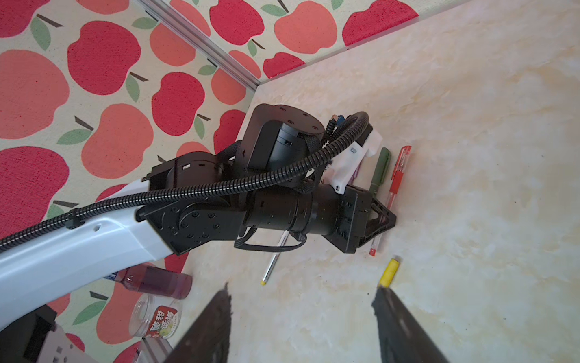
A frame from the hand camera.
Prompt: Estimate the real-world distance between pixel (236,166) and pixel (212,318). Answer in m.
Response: 0.191

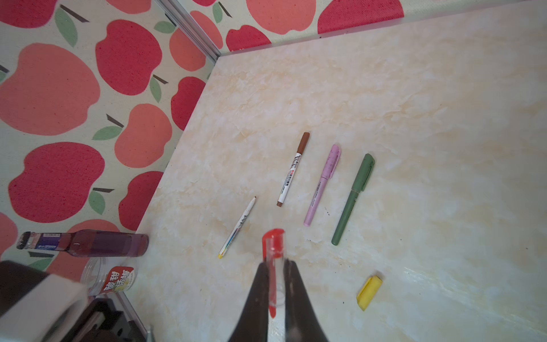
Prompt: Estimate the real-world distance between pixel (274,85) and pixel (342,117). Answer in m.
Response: 0.203

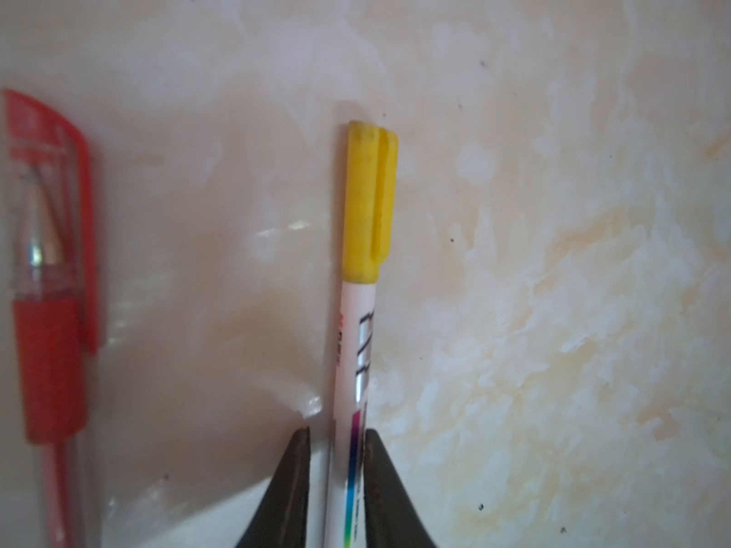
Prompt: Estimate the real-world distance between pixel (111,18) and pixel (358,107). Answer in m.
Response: 0.061

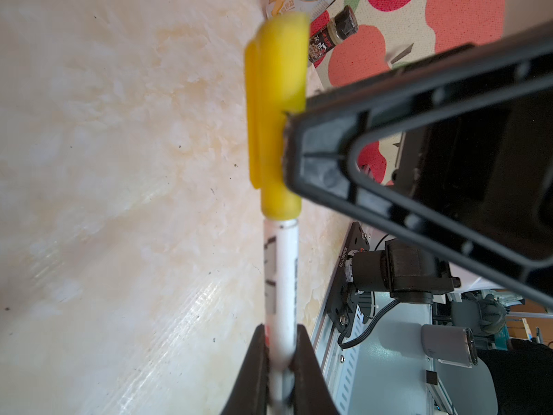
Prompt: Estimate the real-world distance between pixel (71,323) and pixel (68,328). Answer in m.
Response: 0.003

